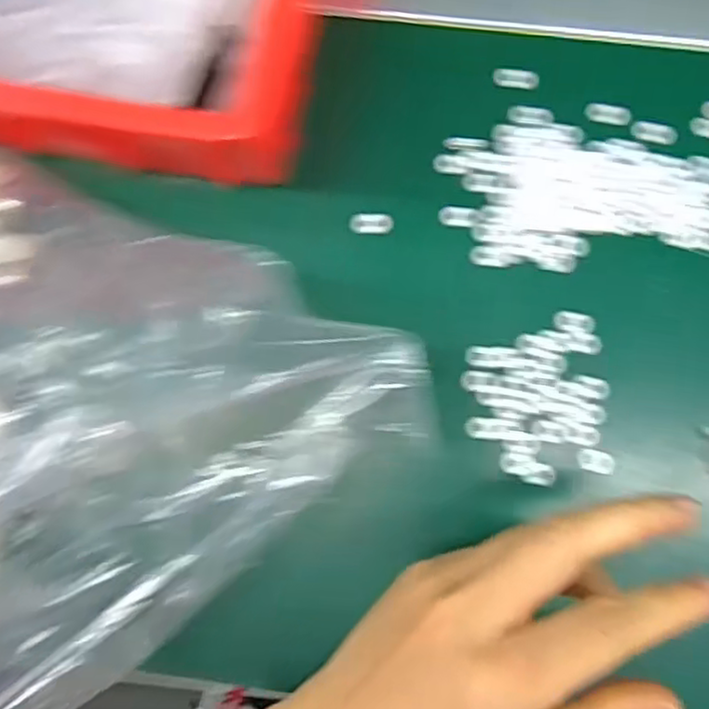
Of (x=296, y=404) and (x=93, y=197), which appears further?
(x=93, y=197)

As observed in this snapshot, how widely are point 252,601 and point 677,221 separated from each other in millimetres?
304

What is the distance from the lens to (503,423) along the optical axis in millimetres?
331

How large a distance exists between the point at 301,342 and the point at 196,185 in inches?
5.77

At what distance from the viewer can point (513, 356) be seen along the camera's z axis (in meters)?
0.33

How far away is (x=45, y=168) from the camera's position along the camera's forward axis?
1.142 ft

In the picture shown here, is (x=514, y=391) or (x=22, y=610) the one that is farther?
(x=514, y=391)

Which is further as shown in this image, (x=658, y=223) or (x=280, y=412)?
(x=658, y=223)

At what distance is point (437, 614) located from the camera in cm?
22.0

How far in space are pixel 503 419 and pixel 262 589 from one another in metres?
0.16

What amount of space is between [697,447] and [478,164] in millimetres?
182

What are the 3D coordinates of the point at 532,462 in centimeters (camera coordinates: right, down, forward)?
(8.6, 5.2, 32.5)

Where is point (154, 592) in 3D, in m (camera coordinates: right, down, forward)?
(-0.074, 0.089, 0.272)

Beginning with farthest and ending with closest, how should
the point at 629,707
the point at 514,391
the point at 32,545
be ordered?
the point at 514,391 → the point at 32,545 → the point at 629,707

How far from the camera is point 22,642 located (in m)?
0.25

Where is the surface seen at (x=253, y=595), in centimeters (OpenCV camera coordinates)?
(-5.3, 13.0, 38.6)

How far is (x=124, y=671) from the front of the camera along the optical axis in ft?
0.93

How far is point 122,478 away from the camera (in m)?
0.26

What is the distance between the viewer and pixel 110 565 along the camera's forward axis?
265mm

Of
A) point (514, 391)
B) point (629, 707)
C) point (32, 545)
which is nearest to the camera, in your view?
point (629, 707)

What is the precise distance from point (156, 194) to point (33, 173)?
0.188ft

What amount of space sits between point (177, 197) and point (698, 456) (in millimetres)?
294

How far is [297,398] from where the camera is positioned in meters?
0.25
